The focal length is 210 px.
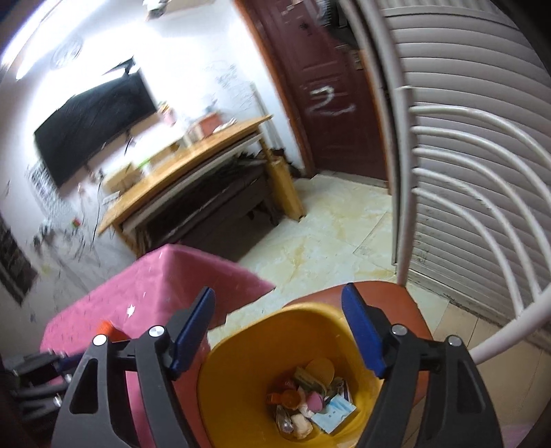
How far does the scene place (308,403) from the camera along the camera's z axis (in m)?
0.300

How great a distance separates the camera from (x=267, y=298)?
42.36 inches

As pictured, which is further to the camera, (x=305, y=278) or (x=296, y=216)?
(x=296, y=216)

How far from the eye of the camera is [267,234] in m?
1.487

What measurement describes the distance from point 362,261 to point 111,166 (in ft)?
5.818

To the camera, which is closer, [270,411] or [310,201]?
[270,411]

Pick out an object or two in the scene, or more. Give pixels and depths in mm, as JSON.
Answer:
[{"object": "yellow bin", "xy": [248, 358], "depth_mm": 288}]

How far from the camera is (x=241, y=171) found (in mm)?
1268

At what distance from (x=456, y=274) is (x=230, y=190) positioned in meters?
1.179

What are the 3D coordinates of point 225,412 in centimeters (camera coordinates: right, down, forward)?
(-7.5, 26.3, 22.3)

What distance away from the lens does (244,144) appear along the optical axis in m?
1.076

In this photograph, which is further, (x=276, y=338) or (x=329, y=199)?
(x=329, y=199)

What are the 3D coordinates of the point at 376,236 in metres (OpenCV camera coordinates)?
(0.575, 0.010, 1.117)

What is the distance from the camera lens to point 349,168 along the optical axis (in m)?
1.577

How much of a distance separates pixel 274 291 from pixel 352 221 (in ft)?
2.125

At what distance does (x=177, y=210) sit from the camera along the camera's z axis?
3.865 feet

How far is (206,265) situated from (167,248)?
2.90 inches

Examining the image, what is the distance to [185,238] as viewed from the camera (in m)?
1.056
